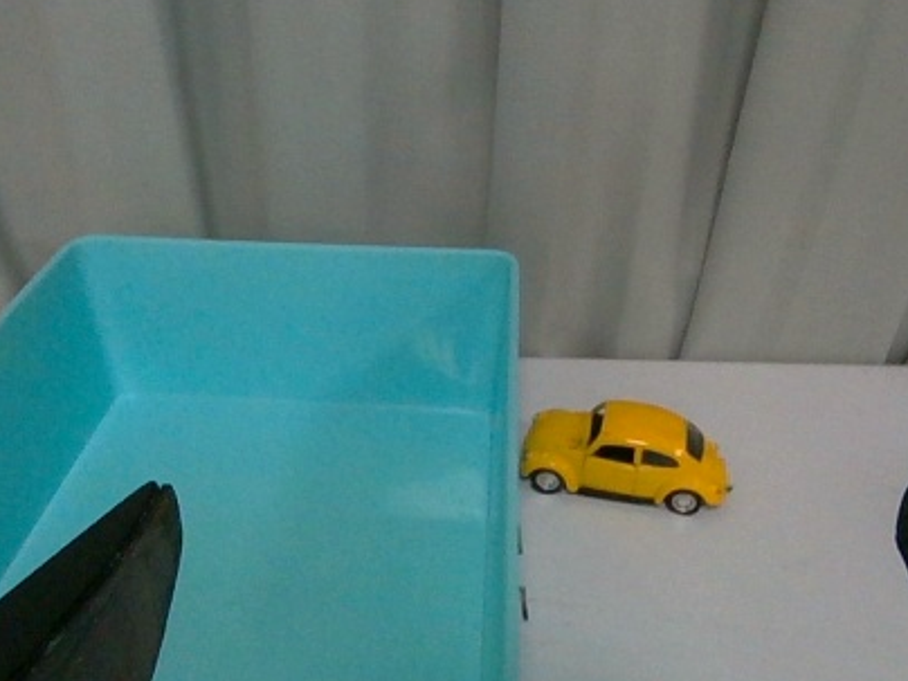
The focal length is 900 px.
Query: Sideways distance, fingertips to the car?
Options: 82 mm left | 82 mm right
Result: 82 mm right
Query: How far from the tips of my gripper is the turquoise bin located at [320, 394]?
Options: 254 mm | 720 mm | 150 mm | 427 mm
Result: 427 mm
Query: How far forward must the end effector still travel before its fingertips draw even with the car?
Options: 269 mm | 482 mm
Result: 269 mm
